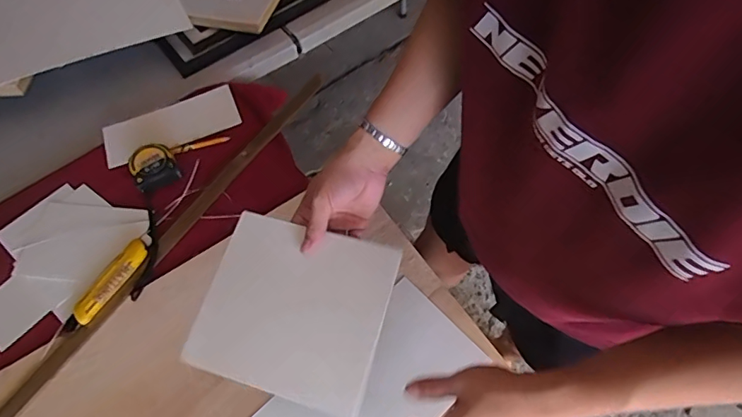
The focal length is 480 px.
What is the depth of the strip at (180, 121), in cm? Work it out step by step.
Opposite edges: (104, 149), (235, 102)
True size parallel to the image plane ≈ 23.3 cm
Size in pixels = √((235 − 104)² + (149 − 102)²) = 139 px
Depth = focal length × true size ÷ size in pixels = 480 × 23.3 ÷ 139 = 80.5 cm
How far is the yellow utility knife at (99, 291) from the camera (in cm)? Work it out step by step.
Opposite edges: (145, 242), (61, 334)
True size parallel to the image plane ≈ 16.9 cm
Size in pixels = √((145 − 61)² + (334 − 242)²) = 125 px
Depth = focal length × true size ÷ size in pixels = 480 × 16.9 ÷ 125 = 64.9 cm
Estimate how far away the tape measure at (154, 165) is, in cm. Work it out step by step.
Opposite edges: (131, 176), (174, 155)
True size parallel to the image plane ≈ 7.2 cm
Size in pixels = √((174 − 131)² + (176 − 155)²) = 48 px
Depth = focal length × true size ÷ size in pixels = 480 × 7.2 ÷ 48 = 72.0 cm
